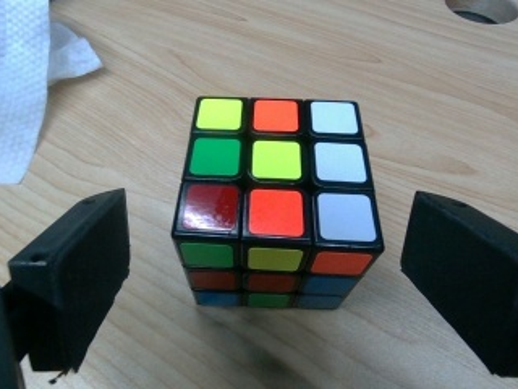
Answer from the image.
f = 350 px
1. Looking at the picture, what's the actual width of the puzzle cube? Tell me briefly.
5.4 cm, roughly.
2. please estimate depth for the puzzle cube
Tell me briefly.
Depth: 9.8 cm.
